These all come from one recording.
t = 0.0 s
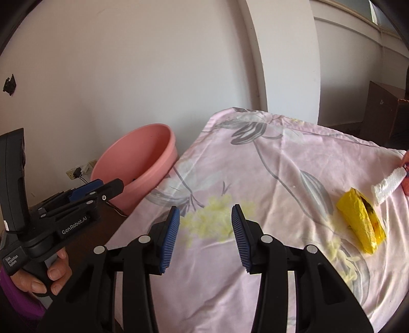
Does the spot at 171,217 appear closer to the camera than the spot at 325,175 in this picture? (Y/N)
Y
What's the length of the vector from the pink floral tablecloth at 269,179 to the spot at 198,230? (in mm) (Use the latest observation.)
123 millimetres
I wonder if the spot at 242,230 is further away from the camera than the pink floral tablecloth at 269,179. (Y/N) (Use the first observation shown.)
N
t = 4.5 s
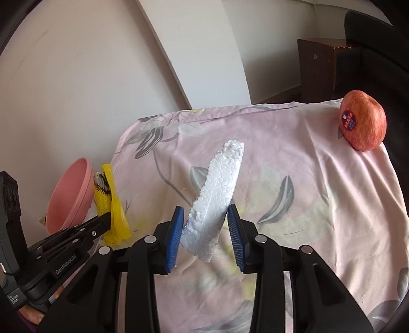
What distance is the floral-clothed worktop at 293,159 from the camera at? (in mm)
175 millimetres
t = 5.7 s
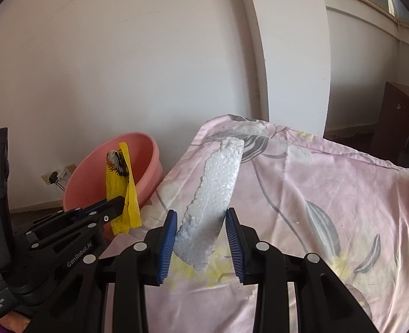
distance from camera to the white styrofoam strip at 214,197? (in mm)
122 millimetres
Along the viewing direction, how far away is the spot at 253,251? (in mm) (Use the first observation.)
71 millimetres
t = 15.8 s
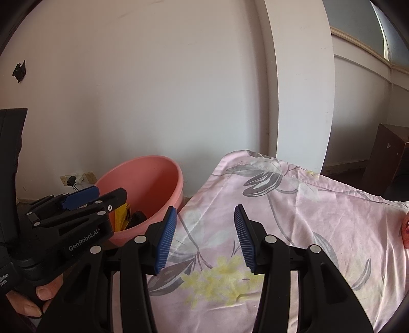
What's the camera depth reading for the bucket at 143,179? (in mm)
387 millimetres
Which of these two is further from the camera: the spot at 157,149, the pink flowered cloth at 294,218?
the spot at 157,149
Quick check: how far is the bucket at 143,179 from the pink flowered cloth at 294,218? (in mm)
352 millimetres
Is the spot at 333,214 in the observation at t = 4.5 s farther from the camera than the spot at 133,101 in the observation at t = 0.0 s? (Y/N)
N
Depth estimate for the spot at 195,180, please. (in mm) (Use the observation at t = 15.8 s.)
811 millimetres
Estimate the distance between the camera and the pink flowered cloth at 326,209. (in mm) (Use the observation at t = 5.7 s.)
177 millimetres
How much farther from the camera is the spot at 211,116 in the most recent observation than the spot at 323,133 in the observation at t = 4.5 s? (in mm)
449 millimetres
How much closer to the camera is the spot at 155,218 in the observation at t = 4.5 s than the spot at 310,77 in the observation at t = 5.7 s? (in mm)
271 millimetres
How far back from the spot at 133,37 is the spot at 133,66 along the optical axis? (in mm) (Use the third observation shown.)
76 millimetres
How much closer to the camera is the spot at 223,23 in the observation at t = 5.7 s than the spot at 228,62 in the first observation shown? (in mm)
95 millimetres
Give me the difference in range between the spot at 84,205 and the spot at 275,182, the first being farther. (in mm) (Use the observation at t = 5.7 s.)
82 millimetres
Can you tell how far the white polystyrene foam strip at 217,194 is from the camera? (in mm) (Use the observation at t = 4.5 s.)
122 millimetres
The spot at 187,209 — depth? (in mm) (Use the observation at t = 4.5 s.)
184 millimetres
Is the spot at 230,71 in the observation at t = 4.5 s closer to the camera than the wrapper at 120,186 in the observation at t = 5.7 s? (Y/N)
N
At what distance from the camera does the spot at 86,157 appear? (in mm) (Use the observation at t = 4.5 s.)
627 millimetres
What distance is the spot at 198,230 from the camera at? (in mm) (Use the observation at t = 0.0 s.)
193 millimetres
